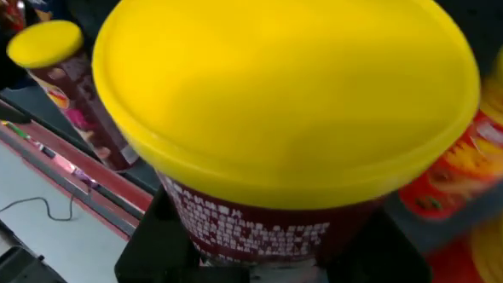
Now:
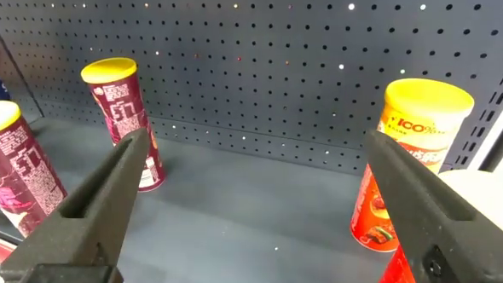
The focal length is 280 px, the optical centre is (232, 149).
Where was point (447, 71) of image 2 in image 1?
out of view
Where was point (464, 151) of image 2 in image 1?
out of view
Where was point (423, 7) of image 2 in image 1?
out of view
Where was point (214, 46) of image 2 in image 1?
out of view
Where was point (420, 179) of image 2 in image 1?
on the gripper
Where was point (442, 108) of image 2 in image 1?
out of view
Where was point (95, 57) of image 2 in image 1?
out of view
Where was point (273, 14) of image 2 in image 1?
out of view
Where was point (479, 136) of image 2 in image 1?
out of view
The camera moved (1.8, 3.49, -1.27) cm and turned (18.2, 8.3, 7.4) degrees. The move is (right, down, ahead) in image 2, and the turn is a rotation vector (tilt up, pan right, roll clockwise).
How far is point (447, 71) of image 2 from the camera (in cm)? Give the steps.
In image 1: out of view, so can't triangulate
Depth ≈ 32.6 cm
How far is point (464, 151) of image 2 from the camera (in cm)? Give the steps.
In image 1: out of view, so can't triangulate
Depth ≈ 37.2 cm
